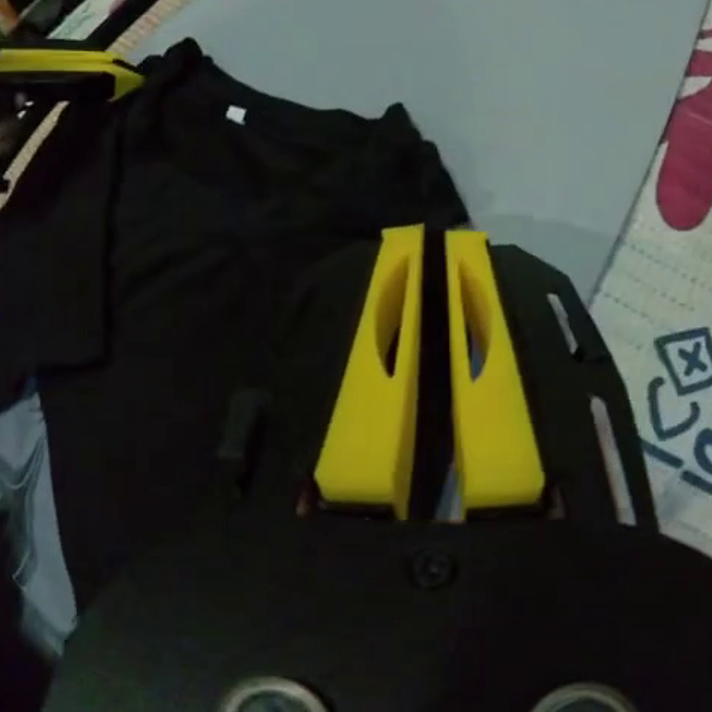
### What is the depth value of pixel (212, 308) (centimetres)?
30.3 cm or so.

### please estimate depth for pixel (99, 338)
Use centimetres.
It's about 34.2 cm away.

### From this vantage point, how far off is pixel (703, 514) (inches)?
Approximately 7.6 in.

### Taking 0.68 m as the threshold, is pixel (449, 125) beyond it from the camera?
no

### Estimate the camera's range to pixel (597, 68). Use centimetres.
Roughly 24.9 cm from the viewpoint.

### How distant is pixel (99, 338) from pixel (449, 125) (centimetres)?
roughly 33.9 cm

